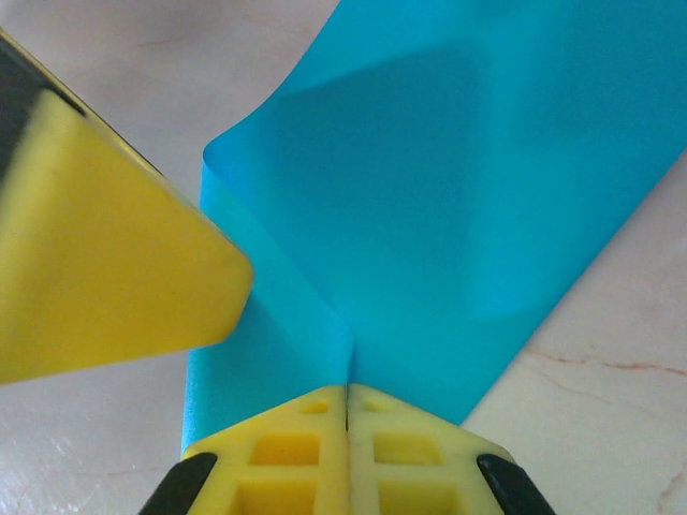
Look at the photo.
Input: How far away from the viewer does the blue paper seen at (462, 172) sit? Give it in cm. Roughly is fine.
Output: About 10 cm
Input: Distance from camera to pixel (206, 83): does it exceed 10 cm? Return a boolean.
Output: True
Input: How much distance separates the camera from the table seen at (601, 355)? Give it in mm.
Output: About 80 mm
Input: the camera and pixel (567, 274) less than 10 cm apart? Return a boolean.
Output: True
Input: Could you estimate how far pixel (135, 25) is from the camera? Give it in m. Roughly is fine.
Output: About 0.17 m
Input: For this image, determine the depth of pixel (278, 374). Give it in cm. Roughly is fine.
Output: About 11 cm
